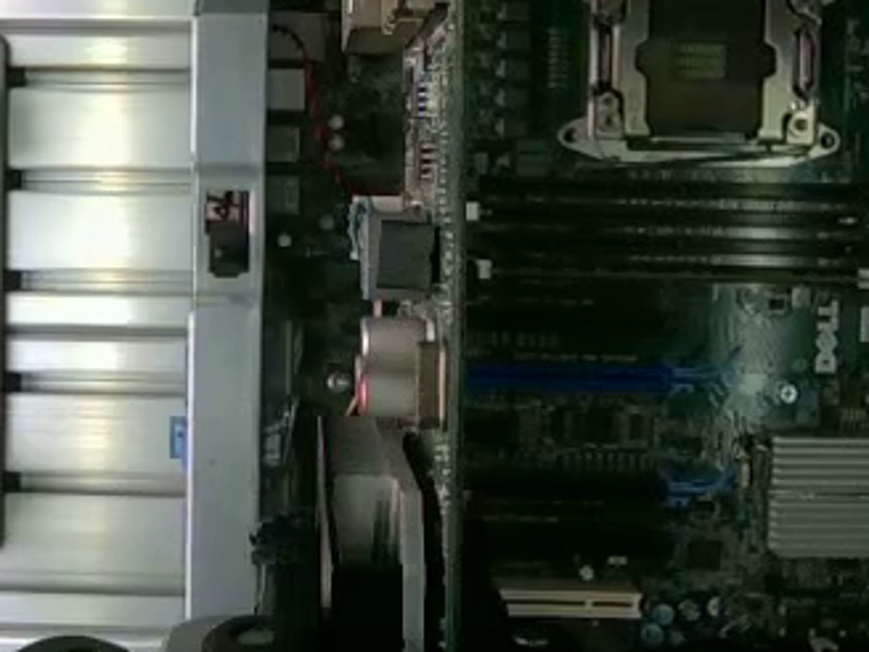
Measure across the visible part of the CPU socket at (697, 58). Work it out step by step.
Real size ≈ 8.4 cm
Edge pixels: (590, 57), (821, 61)
Apparent size = √((821 − 590)² + (61 − 57)²) = 231 px
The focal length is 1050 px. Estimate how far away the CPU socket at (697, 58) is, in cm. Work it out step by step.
Distance = focal length × real size / apparent size = 1050 × 8.4 / 231 = 38.2 cm
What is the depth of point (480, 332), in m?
0.384
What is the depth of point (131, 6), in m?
0.404
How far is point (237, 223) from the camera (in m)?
0.238
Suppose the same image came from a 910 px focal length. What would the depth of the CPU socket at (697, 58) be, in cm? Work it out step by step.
Distance = focal length × real size / apparent size = 910 × 8.4 / 231 = 33.1 cm
